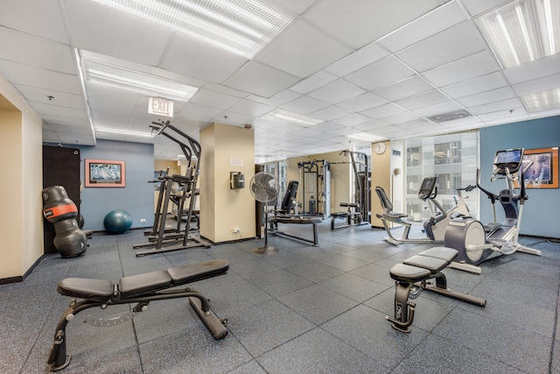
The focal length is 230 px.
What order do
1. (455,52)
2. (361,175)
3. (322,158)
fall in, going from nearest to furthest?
(455,52) → (361,175) → (322,158)

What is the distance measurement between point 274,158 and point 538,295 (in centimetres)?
1012

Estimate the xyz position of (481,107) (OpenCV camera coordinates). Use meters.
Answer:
(3.83, -1.51, 4.42)

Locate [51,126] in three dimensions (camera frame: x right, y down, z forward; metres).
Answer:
(-4.78, -1.26, 4.86)

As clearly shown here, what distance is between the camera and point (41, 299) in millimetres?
2707

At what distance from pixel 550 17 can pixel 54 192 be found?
23.5 feet

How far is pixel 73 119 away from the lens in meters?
4.48

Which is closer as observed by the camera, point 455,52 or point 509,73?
point 455,52

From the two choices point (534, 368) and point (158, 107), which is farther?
point (158, 107)

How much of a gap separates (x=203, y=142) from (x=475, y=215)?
7.52 meters

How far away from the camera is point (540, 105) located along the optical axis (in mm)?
4391

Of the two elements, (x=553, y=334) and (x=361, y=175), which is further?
(x=361, y=175)

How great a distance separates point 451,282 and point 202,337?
3.17 meters

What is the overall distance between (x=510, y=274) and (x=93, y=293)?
5.01 meters

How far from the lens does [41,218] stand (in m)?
4.28

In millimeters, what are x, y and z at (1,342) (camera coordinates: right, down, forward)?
(-2327, 1293, 1943)

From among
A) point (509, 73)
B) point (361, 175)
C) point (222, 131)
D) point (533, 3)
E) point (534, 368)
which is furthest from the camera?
point (361, 175)

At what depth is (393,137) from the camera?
6914mm

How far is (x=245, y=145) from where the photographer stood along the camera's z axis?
5.71 metres

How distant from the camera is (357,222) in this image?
7.88 meters

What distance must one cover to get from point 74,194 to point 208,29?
16.2ft

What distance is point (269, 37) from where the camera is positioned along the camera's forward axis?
92.4 inches

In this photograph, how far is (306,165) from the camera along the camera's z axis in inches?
435
